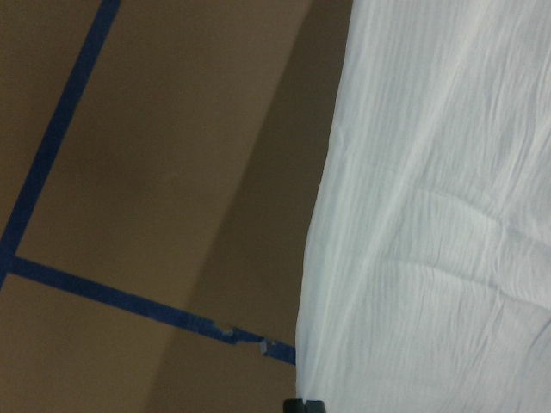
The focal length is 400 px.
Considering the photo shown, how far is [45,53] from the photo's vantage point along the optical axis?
222mm

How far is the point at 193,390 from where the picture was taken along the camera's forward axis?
23.1 cm

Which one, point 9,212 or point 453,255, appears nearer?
point 9,212

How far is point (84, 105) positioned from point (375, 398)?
23.7 cm

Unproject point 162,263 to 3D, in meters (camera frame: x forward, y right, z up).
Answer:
(0.231, -0.065, -0.032)

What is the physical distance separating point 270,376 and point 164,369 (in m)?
0.062

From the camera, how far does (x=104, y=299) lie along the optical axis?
225 mm

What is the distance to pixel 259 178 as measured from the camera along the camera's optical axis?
0.239 meters

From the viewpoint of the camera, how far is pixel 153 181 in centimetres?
23.0

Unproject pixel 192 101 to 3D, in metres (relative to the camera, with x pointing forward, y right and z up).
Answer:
(0.234, -0.049, 0.063)

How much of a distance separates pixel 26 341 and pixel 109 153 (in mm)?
113

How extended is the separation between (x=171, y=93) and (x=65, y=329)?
5.73 inches

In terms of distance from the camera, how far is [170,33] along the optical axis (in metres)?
0.233

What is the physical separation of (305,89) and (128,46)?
4.14 inches

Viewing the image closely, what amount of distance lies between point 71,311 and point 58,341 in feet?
0.057

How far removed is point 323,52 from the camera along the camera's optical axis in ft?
0.806

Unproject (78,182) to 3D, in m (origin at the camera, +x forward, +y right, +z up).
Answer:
(0.224, -0.110, 0.015)

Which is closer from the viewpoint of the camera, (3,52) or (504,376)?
(3,52)

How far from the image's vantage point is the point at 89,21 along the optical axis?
0.226 m

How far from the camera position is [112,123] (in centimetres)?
22.7
